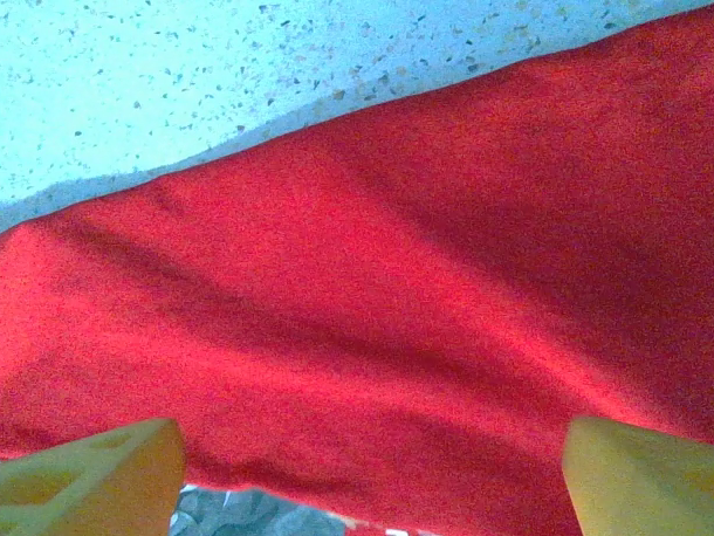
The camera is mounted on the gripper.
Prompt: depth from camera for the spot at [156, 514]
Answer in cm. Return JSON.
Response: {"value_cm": 8}

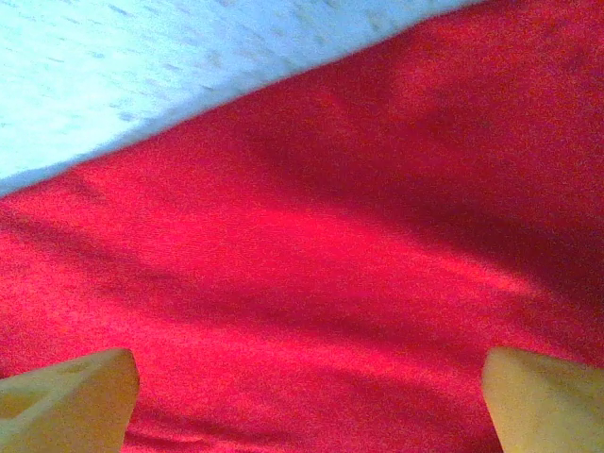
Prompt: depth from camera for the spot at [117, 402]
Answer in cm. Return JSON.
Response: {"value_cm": 9}

